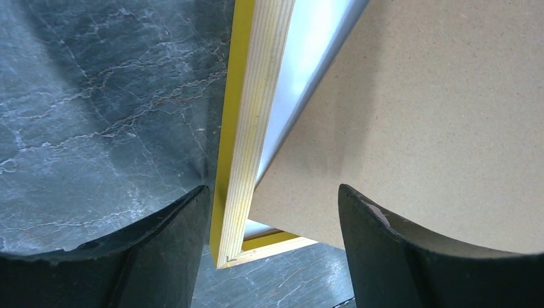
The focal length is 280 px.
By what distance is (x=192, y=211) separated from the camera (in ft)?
0.38

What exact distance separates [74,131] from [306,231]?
149 millimetres

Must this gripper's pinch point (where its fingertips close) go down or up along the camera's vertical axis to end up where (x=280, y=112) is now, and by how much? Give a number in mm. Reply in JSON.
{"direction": "up", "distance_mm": 40}

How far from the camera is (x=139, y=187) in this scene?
13.9 centimetres

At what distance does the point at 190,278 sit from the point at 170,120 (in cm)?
6.8

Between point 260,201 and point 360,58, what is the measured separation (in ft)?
0.33

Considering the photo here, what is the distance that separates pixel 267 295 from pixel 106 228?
19.8cm

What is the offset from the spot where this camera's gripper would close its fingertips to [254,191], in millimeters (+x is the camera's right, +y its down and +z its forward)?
(-12, 4, 20)

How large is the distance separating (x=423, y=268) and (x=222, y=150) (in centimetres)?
10.2

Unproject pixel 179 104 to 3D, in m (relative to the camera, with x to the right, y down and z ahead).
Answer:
(-0.042, -0.022, 0.121)

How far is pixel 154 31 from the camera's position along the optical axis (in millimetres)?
100

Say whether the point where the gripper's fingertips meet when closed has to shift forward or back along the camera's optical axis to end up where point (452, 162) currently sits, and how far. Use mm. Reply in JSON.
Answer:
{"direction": "forward", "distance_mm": 29}

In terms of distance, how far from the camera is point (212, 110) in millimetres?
129

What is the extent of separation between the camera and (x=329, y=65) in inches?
5.36

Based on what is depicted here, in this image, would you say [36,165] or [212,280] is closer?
[36,165]

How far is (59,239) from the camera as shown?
0.14 meters

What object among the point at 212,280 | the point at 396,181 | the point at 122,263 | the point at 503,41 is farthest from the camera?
the point at 212,280

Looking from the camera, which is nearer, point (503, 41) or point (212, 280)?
point (503, 41)

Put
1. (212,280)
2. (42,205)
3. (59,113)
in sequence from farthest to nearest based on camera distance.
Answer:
(212,280)
(42,205)
(59,113)

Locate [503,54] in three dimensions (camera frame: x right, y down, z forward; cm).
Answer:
(12.2, -5.4, 14.8)

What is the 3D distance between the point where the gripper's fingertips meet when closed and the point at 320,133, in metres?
0.04

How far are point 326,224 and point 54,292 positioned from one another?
16.9 centimetres

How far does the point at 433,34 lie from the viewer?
13.8 cm

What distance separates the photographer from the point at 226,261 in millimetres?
186

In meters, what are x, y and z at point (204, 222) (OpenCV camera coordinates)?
(-0.035, 0.033, 0.136)

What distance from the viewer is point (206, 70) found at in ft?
0.38

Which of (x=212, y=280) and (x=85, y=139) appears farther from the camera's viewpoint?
(x=212, y=280)
